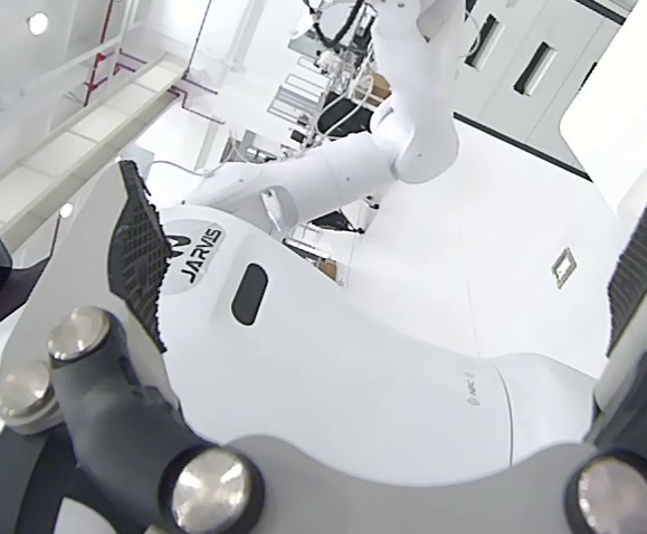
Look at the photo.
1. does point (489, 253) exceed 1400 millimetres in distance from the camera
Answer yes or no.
Yes
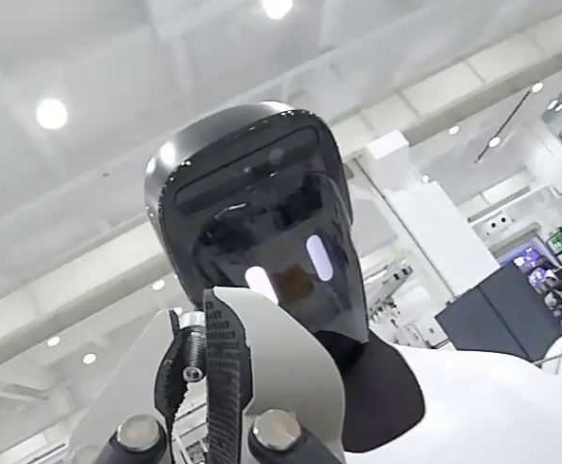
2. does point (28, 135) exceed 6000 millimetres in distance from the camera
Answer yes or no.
No
